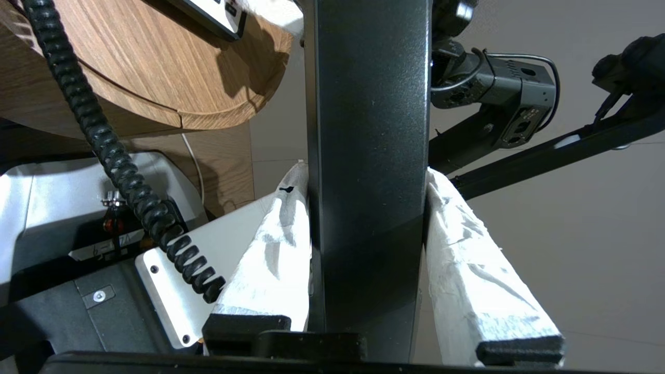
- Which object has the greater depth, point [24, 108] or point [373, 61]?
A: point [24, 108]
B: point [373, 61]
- A
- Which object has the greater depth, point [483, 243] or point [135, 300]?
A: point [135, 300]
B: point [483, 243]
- A
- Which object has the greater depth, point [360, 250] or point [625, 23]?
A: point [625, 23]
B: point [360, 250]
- A
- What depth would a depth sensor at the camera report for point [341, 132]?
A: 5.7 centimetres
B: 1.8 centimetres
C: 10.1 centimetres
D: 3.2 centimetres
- C
